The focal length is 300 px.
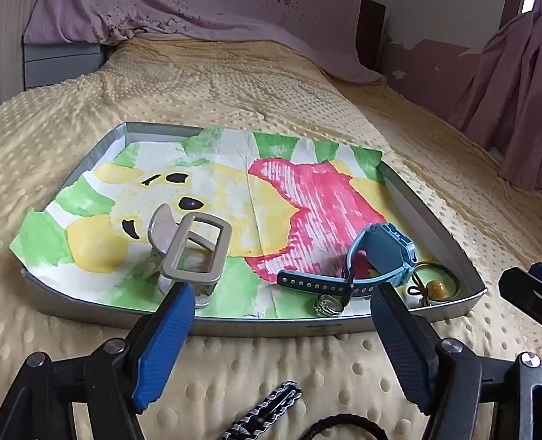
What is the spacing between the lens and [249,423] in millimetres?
125

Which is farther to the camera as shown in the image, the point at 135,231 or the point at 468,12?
the point at 468,12

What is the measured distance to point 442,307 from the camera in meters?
0.19

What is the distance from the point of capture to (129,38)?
965 millimetres

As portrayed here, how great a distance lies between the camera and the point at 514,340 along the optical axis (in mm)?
190

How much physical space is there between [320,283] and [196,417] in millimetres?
120

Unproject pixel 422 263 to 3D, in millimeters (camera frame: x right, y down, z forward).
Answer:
(148, 44, 263)

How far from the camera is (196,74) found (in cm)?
71.4

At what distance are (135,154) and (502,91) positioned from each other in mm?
1070

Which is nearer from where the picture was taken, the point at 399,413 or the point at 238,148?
the point at 399,413

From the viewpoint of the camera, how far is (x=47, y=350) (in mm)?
121

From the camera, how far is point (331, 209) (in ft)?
1.03

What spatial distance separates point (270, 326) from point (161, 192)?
0.17 metres

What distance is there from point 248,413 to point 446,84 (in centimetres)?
143.0

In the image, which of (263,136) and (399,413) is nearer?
(399,413)

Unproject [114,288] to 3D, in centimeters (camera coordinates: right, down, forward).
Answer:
(-10.3, 4.6, 17.3)

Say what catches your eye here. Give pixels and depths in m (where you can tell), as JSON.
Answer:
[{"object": "striped black-and-white barrette", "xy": [261, 415], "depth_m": 0.131}, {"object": "shallow metal tray", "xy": [416, 214], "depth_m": 0.316}, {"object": "painted paper", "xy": [312, 186], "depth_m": 0.343}, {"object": "small silver ring", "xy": [328, 303]}, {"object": "blue watch", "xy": [364, 260], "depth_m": 0.252}, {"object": "amber bead", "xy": [434, 287], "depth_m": 0.210}]

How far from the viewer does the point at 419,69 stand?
1.26 metres
